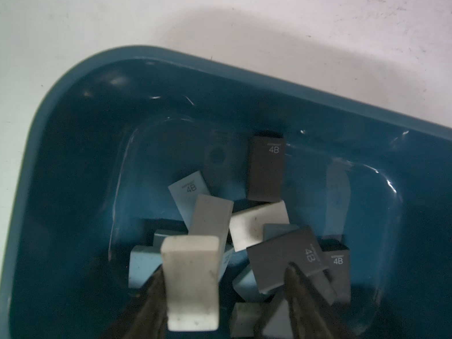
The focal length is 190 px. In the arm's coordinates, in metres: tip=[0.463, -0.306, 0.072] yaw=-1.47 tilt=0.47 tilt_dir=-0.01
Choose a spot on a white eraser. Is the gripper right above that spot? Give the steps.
White eraser: at (191, 281)
Spot straight below the gripper: (225, 235)
Error right in the image: about -0.016 m
Error up in the image: about 0.007 m (measured in the arm's xy plane; from this camera angle, the point appears below the landing spot)
Image right, in the arm's axes = (cos(yaw), sin(yaw)) = (cos(-1.47), sin(-1.47)) = (0.101, -0.995)
Image up, in the arm's axes = (-sin(yaw), cos(yaw)) = (0.995, 0.101)
Move = error right * image right + error up * image up = -0.016 * (0.101, -0.995) + 0.007 * (0.995, 0.101) = (0.005, 0.017) m
Target = tip + move = (0.463, -0.306) + (0.005, 0.017) = (0.468, -0.289) m
Length of the move = sqrt(0.005^2 + 0.017^2) = 0.018 m
Lined up (within 0.02 m)? 0.018 < 0.02, so yes
